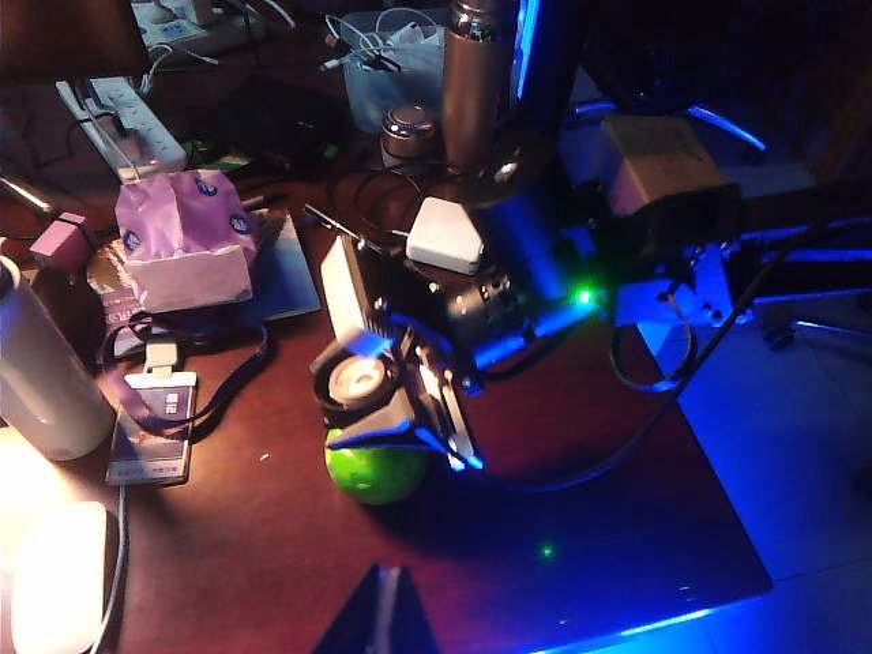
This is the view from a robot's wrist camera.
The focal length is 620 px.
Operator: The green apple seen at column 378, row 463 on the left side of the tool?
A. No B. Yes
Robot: B.
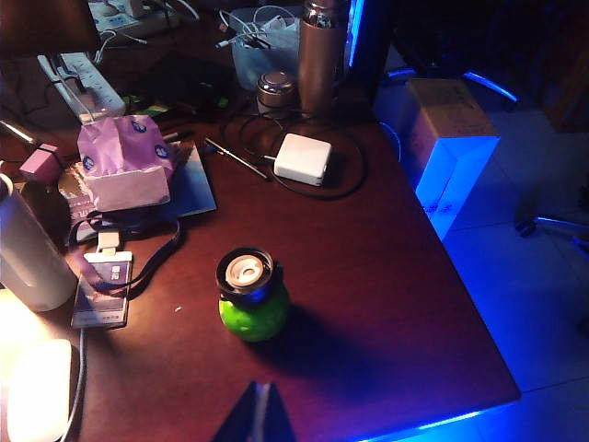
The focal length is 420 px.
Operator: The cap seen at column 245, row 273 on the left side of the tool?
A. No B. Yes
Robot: B.
